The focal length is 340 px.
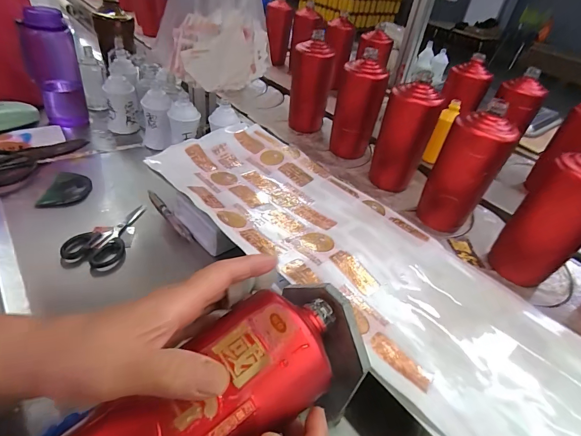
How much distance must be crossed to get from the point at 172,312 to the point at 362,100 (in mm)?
532

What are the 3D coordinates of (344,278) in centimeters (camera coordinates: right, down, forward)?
(6.0, 6.8, 37.7)

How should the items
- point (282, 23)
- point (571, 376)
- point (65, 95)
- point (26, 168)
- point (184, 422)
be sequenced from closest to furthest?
1. point (184, 422)
2. point (571, 376)
3. point (26, 168)
4. point (65, 95)
5. point (282, 23)

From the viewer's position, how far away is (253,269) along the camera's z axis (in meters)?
0.24

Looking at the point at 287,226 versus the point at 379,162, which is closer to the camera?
the point at 287,226

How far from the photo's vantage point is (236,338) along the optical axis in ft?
0.70

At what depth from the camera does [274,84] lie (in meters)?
0.94

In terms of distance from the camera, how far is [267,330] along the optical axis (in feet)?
0.70

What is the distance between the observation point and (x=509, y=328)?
36.6 centimetres

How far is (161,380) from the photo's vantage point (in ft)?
0.54

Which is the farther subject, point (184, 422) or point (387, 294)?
point (387, 294)

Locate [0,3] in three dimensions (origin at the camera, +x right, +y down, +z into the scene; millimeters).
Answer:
(-523, -386, 605)

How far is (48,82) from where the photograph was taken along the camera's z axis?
2.073 ft

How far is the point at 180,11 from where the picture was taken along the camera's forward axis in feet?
1.68

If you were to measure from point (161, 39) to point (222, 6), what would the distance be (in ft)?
0.34

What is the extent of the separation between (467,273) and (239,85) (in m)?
0.47

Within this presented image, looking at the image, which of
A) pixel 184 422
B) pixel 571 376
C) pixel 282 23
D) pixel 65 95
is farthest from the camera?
pixel 282 23

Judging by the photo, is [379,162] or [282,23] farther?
[282,23]

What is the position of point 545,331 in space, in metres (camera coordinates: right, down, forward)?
(0.275, 0.122, 0.362)

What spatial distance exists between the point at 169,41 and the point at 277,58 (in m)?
0.67

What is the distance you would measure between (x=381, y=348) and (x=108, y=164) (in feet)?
1.76

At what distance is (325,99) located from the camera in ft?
2.38

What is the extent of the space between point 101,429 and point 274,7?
1.10 metres
